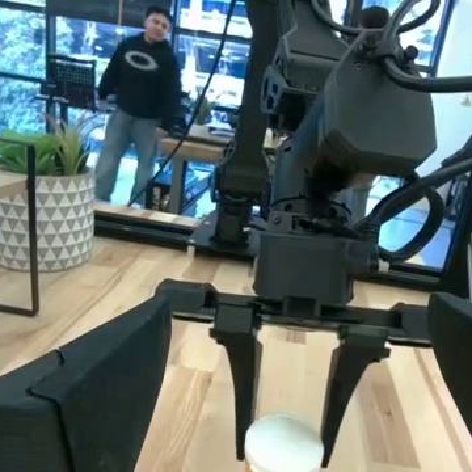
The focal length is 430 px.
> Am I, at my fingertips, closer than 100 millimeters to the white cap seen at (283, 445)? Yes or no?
no
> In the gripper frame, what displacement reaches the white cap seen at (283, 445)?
right 3 millimeters, down 134 millimeters and forward 88 millimeters
